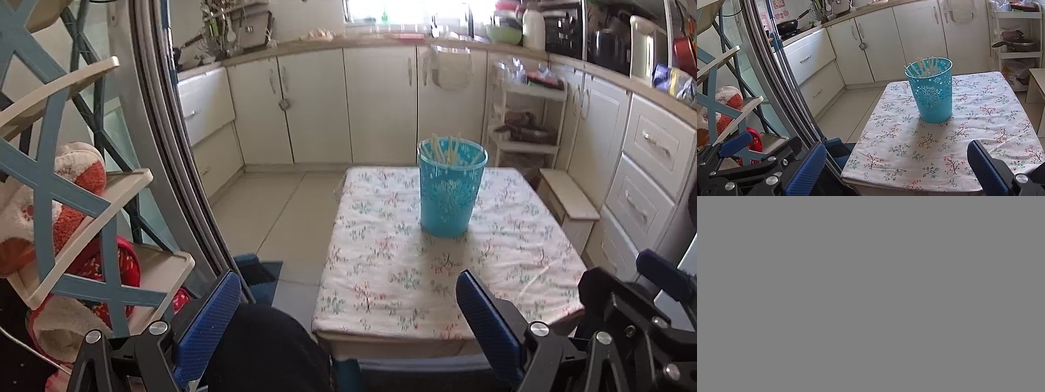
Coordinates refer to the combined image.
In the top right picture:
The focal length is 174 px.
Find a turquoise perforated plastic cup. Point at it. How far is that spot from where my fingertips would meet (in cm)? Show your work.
Where the fingertips would meet: at (898, 142), depth ≈ 12.9 cm
Turquoise perforated plastic cup: at (932, 93), depth ≈ 43.3 cm
Forward = object depth - fingertip depth = 43.3 - 12.9 = 30.4 cm
Right of the fingertips ≈ 8.9 cm
Down from the fingertips ≈ -4.0 cm
Straight-line distance = √(forward² + right² + down²) = √(30.4² + 8.9² + (-4.0)²) = 31.9 cm
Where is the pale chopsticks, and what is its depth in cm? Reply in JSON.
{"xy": [925, 68], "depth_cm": 50.1}
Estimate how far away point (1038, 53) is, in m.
0.866
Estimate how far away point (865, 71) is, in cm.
167.2
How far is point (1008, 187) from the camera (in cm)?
6.2
